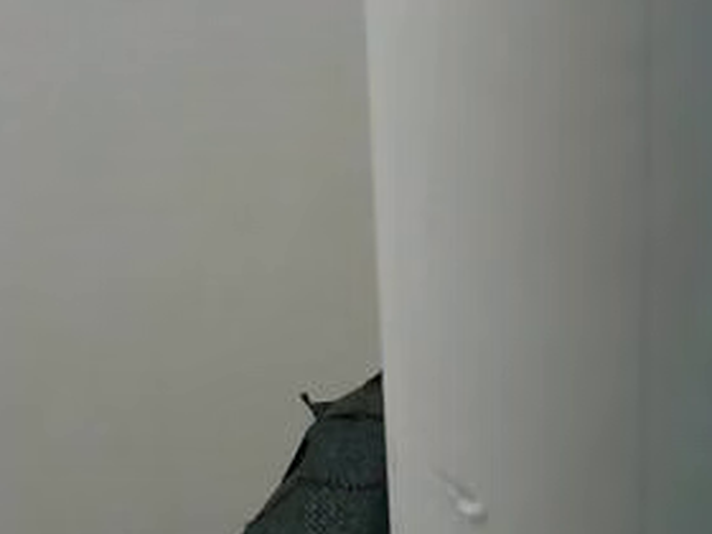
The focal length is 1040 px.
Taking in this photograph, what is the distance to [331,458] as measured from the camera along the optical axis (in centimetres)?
7.6

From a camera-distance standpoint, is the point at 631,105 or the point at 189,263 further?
the point at 189,263

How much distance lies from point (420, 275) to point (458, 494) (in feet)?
0.043

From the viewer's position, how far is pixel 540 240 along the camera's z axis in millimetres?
59

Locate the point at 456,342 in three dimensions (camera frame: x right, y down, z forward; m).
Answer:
(0.006, 0.004, 0.060)

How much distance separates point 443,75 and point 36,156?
0.400m

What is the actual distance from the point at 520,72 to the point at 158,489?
0.433 metres

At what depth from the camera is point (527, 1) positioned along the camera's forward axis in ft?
0.202

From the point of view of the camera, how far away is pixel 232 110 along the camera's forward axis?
1.467ft

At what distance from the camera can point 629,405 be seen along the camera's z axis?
2.20 inches

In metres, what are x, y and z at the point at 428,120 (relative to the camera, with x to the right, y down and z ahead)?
(0.004, -0.009, 0.063)

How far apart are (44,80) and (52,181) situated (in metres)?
0.040

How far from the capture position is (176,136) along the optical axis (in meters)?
0.448

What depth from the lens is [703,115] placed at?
0.059m

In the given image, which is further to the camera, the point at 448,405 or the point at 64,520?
the point at 64,520

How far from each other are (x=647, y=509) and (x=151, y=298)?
41.4 centimetres

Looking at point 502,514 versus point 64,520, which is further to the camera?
point 64,520

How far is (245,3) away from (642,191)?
39.5 centimetres

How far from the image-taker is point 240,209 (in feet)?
1.499

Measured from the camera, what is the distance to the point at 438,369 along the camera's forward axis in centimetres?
6.1

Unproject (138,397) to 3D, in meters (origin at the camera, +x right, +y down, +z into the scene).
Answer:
(-0.091, 0.057, 0.462)
